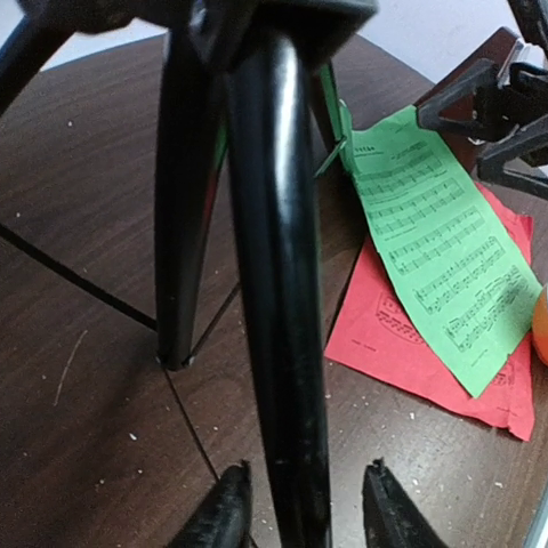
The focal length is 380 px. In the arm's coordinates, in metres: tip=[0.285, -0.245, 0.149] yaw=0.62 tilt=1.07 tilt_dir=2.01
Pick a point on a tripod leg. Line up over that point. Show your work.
Tripod leg: at (274, 193)
Going straight down, the gripper lands at: (237, 498)
Gap right in the picture ~ -0.026 m (measured parallel to the ground, though from here the point appears right of the landing spot)
Gap up in the picture ~ 0.031 m
Picture right, in the arm's axes = (cos(yaw), sin(yaw)) = (cos(0.62), sin(0.62)) = (0.814, 0.581)
Picture up, in the arm's axes = (-sin(yaw), cos(yaw)) = (-0.581, 0.814)
Move = gap right * picture right + gap up * picture up = -0.026 * (0.814, 0.581) + 0.031 * (-0.581, 0.814) = (-0.039, 0.010) m
Goal = tip + move = (0.285, -0.245) + (-0.039, 0.010) = (0.246, -0.235) m
Length of the move = sqrt((-0.039)**2 + 0.010**2) = 0.040 m
Lined up to begin with (within 0.02 m)? 0.040 >= 0.02, so no
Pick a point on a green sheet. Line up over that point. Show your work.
Green sheet: at (467, 288)
Going straight down, the gripper lands at: (237, 498)
Gap right in the picture ~ 0.204 m
Gap up in the picture ~ 0.187 m
Picture right, in the arm's axes = (cos(yaw), sin(yaw)) = (cos(0.62), sin(0.62)) = (0.814, 0.581)
Picture up, in the arm's axes = (-sin(yaw), cos(yaw)) = (-0.581, 0.814)
Move = gap right * picture right + gap up * picture up = 0.204 * (0.814, 0.581) + 0.187 * (-0.581, 0.814) = (0.057, 0.271) m
Goal = tip + move = (0.285, -0.245) + (0.057, 0.271) = (0.342, 0.026) m
Length of the move = sqrt(0.057**2 + 0.271**2) = 0.277 m
Lined up to begin with (within 0.02 m)? 0.277 >= 0.02, so no
